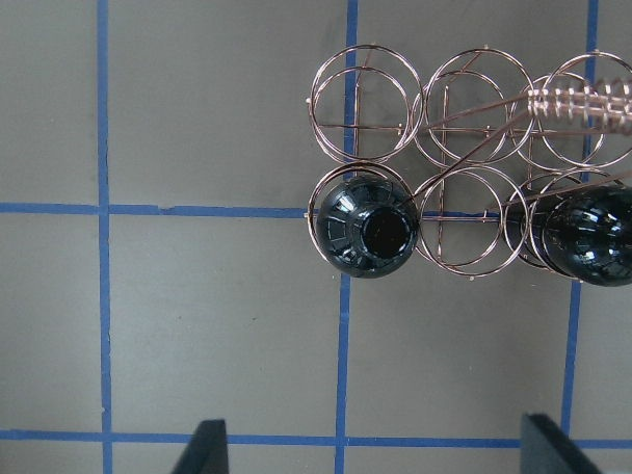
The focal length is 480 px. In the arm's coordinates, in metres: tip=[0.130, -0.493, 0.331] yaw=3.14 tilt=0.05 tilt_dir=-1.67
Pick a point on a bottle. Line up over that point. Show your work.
Bottle: at (368, 215)
Going straight down, the gripper lands at: (346, 293)
Error right in the image ≈ 0.006 m
Error up in the image ≈ 0.072 m
Image right, in the arm's axes = (cos(yaw), sin(yaw)) = (cos(3.14), sin(3.14)) = (-1.000, 0.002)
Image up, in the arm's axes = (-sin(yaw), cos(yaw)) = (-0.002, -1.000)
Move = error right × image right + error up × image up = 0.006 × (-1.000, 0.002) + 0.072 × (-0.002, -1.000) = (-0.006, -0.072) m
Goal = tip + move = (0.130, -0.493) + (-0.006, -0.072) = (0.124, -0.565) m
Length of the move = √((-0.006)² + (-0.072)²) = 0.072 m
Lined up before moving (within 0.02 m)? 0.072 ≥ 0.02, so no
